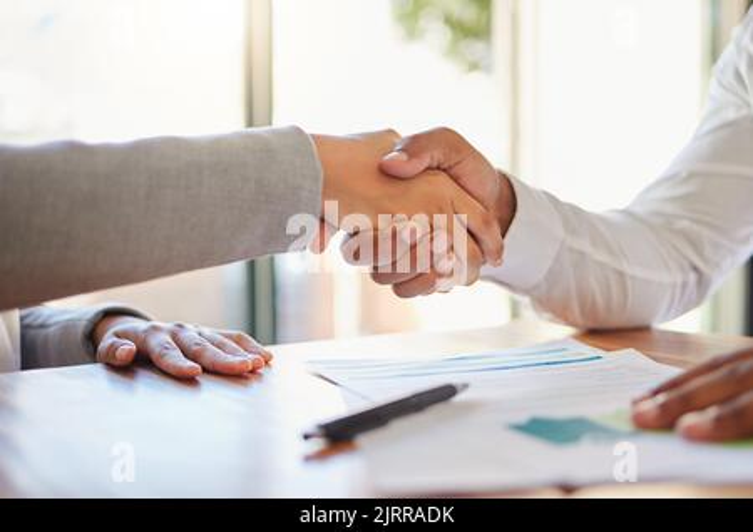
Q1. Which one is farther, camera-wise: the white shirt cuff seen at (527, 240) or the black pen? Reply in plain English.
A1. Probably the white shirt cuff.

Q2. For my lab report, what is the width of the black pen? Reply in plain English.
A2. It measures about 13 mm.

